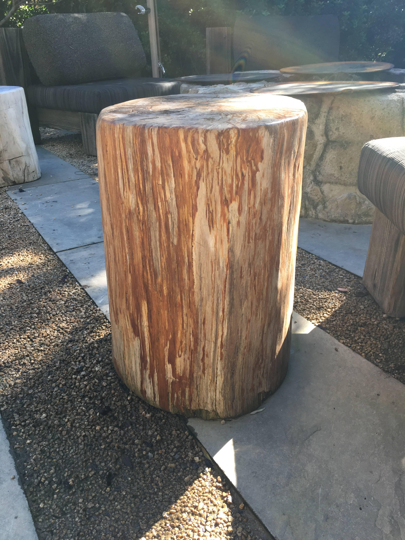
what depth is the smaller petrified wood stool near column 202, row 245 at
The range from the camera to the smaller petrified wood stool near column 202, row 245 is 1.202 m.
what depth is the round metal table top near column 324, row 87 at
The range from the camera to the round metal table top near column 324, row 87 is 1.923 m.
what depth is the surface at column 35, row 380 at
The range from the camera to the surface at column 35, row 380 is 1.411 m.
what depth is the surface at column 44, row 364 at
The range from the camera to the surface at column 44, row 364 is 1.449 m.
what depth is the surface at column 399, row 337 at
The range from the camera to the surface at column 399, row 337 is 1.487 m.
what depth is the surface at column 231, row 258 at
The range from the camera to the surface at column 231, row 258 is 1.212 m.
